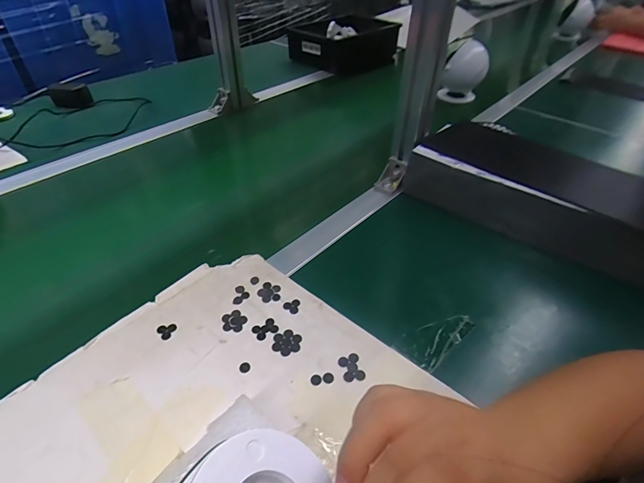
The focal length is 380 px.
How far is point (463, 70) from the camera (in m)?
0.868
